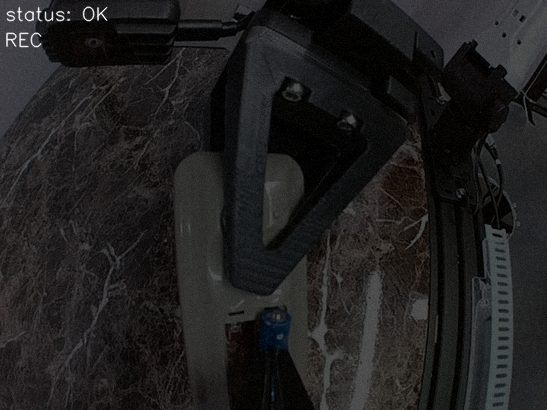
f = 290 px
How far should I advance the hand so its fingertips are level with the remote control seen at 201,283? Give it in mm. 12 mm
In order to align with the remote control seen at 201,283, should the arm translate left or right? Left
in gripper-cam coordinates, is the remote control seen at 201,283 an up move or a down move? Up
